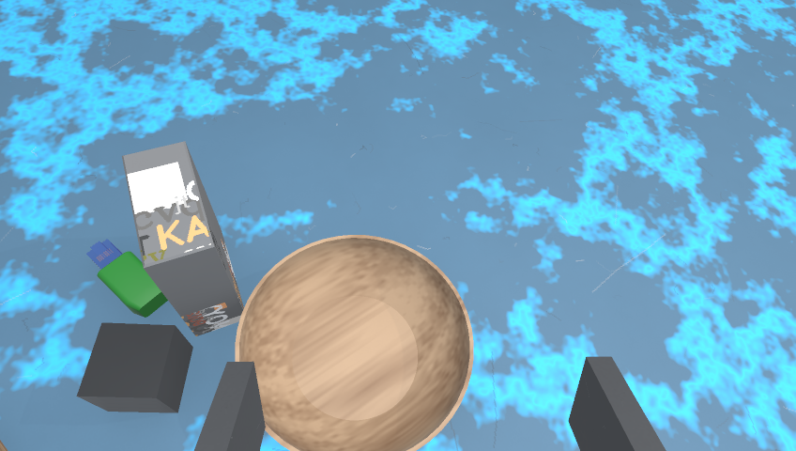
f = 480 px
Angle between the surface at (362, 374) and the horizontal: 0°
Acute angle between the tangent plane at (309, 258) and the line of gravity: 22°
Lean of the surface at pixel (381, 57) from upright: 90°
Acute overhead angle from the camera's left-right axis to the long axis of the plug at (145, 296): 40°
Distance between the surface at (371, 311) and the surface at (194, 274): 9 centimetres
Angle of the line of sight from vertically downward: 32°
